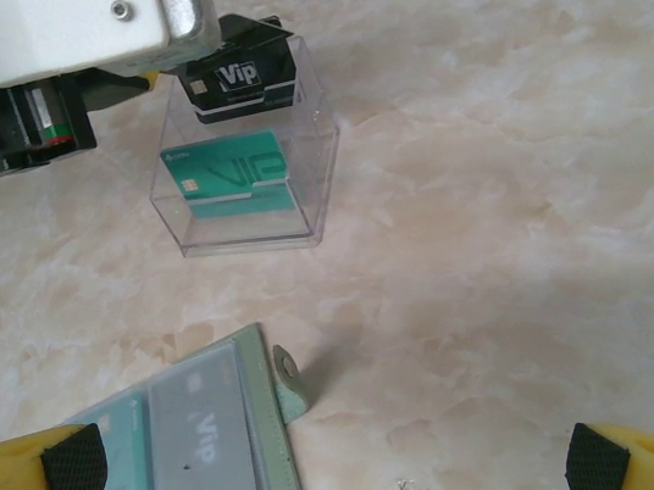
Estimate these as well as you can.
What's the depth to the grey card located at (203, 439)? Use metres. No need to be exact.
It's 0.25 metres away.
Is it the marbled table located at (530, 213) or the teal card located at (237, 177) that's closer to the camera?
Closer: the marbled table
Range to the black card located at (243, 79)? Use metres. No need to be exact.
0.33 metres.
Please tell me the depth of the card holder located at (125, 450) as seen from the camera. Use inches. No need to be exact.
Roughly 10 inches.
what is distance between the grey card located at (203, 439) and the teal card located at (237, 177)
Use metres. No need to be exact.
That's roughly 0.16 metres.
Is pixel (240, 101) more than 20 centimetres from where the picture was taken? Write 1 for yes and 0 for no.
1
